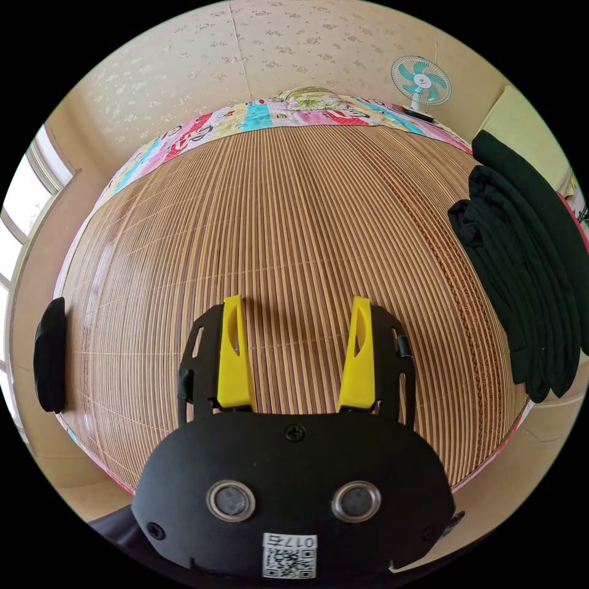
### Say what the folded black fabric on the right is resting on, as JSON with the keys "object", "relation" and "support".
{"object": "folded black fabric", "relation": "on", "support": "striped bamboo mat"}

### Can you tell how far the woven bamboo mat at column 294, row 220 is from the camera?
8.1 inches

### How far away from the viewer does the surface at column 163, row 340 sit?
6.4 inches

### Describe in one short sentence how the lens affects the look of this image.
A fisheye lens makes the scene a circle with curved lines and black corners.

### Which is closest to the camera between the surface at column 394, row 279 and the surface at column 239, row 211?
the surface at column 394, row 279

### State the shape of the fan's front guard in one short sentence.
The fan's front guard is round.

